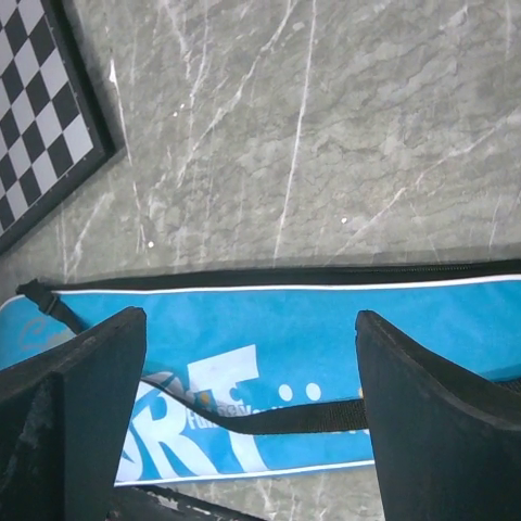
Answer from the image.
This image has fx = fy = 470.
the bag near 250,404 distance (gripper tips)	22.9 cm.
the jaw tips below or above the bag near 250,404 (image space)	Above.
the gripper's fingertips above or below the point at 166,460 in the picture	Above.
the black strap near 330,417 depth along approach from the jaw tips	3.8 cm.
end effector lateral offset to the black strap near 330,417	4.7 cm to the right.
